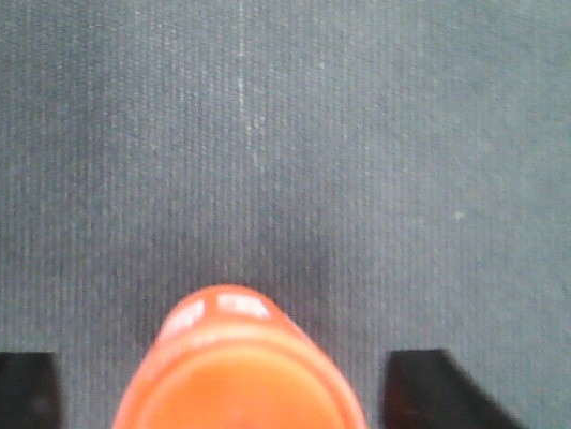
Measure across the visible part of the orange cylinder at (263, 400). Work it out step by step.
True span ~ 4.6 cm
Endpoints: (122, 400), (356, 400)
Span in pixels = 356 - 122 = 234 px
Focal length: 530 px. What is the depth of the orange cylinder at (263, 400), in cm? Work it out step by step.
Distance = focal length * true span / span in pixels = 530 * 4.6 / 234 = 10.4 cm
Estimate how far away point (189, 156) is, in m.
0.17
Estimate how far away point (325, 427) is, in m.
0.10
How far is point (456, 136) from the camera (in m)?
0.17
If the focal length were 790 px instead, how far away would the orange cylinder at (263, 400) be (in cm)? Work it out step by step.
Distance = focal length * true span / span in pixels = 790 * 4.6 / 234 = 15.5 cm
